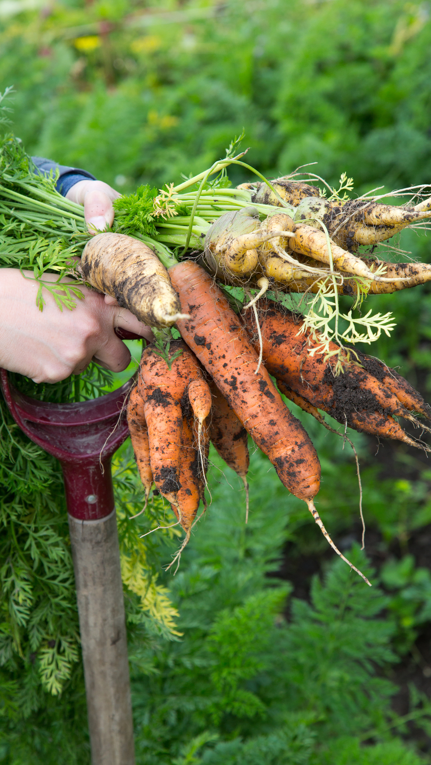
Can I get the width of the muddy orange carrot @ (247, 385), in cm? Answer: around 3.7 centimeters
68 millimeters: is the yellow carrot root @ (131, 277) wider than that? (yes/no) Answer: no
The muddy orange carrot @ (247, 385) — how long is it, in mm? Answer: around 290 millimeters
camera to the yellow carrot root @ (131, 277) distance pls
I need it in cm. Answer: around 55.7 centimeters
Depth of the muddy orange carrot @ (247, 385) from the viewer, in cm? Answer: around 59.8 centimeters
